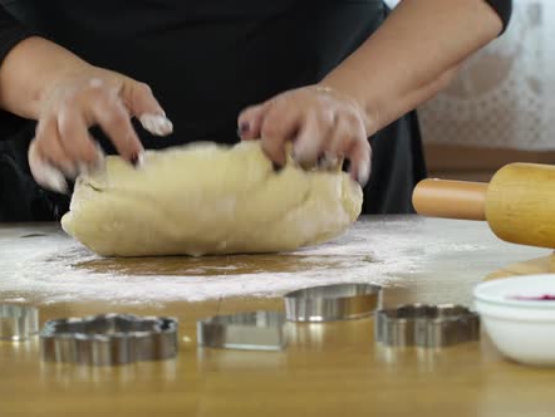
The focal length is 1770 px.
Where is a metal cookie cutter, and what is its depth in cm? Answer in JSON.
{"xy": [109, 339], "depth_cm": 98.9}
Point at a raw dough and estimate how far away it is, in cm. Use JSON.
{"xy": [207, 204], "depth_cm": 136.2}
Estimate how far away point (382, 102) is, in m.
1.504
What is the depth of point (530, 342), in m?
0.964
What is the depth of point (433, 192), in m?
1.318
